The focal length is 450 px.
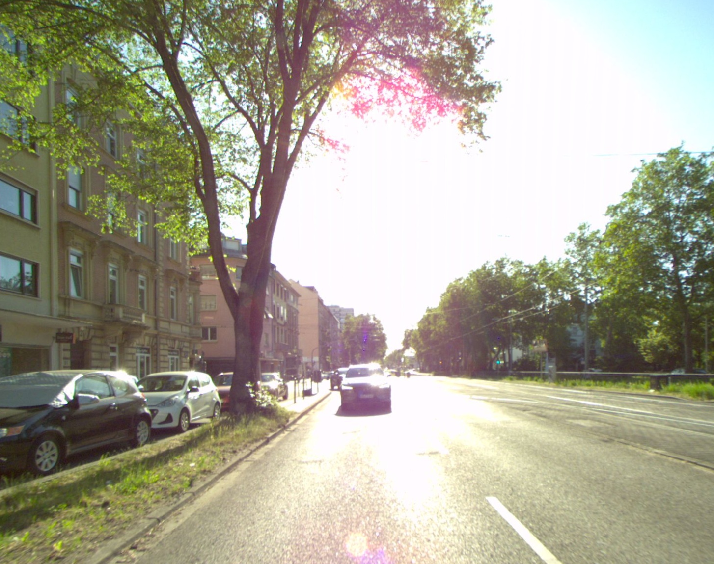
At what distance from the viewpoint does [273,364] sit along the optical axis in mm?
53854

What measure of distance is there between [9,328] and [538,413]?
1775 cm

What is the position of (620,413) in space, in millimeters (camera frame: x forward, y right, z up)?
(12234, 7557, -3756)

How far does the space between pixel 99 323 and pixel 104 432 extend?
597 inches

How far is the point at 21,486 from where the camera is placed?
5629 mm

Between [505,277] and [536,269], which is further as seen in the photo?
[505,277]

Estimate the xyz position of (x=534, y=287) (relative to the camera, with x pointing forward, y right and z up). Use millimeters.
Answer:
(68158, 26680, -1189)

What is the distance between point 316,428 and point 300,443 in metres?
2.44

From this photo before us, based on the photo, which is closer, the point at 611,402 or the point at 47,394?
the point at 47,394

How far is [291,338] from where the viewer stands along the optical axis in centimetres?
6674

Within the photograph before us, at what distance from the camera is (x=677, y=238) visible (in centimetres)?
3277

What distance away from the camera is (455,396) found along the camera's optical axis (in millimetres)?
18641

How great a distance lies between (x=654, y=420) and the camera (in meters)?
10.6

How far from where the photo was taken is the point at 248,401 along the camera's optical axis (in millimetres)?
11072

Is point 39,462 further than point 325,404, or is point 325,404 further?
point 325,404

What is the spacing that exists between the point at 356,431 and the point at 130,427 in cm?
551

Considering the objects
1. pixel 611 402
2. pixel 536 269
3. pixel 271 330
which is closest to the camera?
pixel 611 402

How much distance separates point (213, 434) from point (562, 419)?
8.58 meters

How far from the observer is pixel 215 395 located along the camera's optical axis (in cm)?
1279

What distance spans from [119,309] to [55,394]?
15828 millimetres

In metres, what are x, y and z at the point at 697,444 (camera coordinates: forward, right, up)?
(7.26, 5.89, -2.81)

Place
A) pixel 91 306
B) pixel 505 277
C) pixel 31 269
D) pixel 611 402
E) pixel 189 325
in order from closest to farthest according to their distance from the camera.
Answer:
pixel 611 402 < pixel 31 269 < pixel 91 306 < pixel 189 325 < pixel 505 277

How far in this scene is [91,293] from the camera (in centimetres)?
2040
